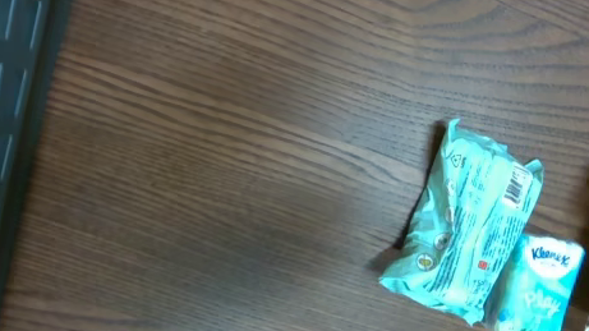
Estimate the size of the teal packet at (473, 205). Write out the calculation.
Actual size ≈ 11.9 cm
Edge pixels: (429, 306), (500, 145)
Size in pixels = √((500 − 429)² + (306 − 145)²) = 176 px
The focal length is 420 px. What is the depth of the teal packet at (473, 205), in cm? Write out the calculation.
Depth = focal length × actual size / size in pixels = 420 × 11.9 / 176 = 28.4 cm
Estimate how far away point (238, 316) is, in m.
0.30
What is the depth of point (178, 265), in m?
0.29
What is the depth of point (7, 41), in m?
0.20
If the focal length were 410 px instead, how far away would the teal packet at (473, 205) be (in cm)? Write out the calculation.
Depth = focal length × actual size / size in pixels = 410 × 11.9 / 176 = 27.7 cm
